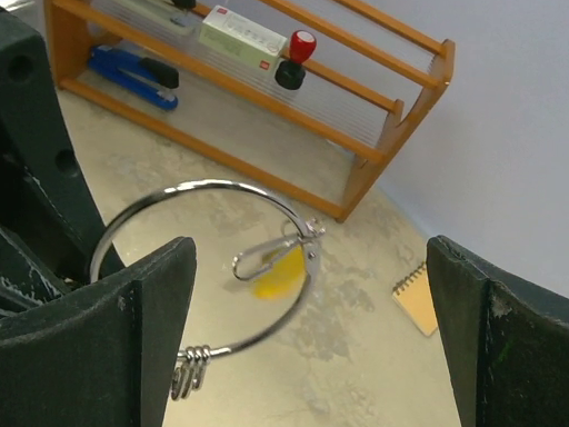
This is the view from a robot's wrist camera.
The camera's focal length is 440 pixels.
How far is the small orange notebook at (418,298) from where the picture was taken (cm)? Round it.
Around 66cm.
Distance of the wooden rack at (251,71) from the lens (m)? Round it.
0.61m or so.
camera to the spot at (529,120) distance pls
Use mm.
580mm, roughly.
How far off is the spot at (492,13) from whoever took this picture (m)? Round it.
It's roughly 0.56m from the lens.
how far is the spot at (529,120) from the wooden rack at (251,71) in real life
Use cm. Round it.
I'd say 40cm.
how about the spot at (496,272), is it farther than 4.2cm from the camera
yes
